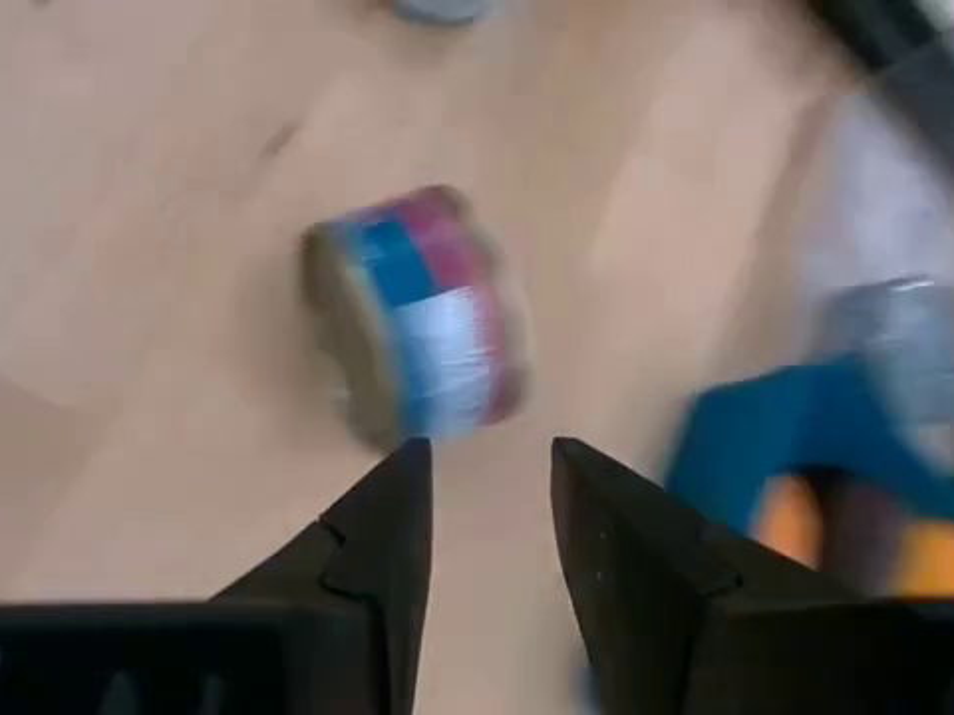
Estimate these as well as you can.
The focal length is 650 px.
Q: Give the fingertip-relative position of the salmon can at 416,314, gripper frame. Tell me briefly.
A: Looks like 17 mm to the left, 2 mm up and 82 mm forward.
